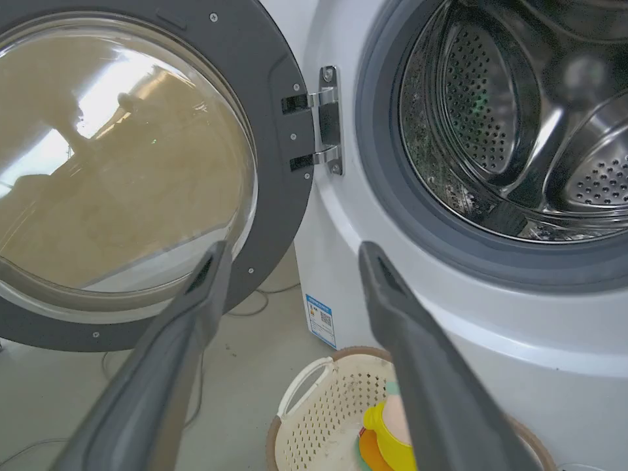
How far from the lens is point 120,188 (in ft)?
1.024

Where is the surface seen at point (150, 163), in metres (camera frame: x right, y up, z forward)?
(-0.169, 0.075, 0.317)

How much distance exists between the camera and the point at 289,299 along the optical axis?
2.833 ft

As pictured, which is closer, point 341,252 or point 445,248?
point 445,248

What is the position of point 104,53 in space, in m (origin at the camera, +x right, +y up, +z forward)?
(-0.189, 0.166, 0.269)

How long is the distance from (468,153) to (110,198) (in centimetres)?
67.8

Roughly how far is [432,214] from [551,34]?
0.386 metres

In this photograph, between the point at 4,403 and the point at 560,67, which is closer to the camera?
the point at 560,67

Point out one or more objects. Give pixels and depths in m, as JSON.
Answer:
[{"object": "metal hinge", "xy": [326, 121], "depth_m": 0.419}]

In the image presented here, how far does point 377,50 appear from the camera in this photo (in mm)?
348

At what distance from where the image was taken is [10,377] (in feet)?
2.268

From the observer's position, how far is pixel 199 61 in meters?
0.311

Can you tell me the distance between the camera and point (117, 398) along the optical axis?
2.20 inches

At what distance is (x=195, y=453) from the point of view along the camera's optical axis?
532 mm

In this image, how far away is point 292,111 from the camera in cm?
38.7

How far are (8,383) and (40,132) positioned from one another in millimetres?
768

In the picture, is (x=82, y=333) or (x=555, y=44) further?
(x=555, y=44)

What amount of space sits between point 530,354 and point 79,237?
500mm
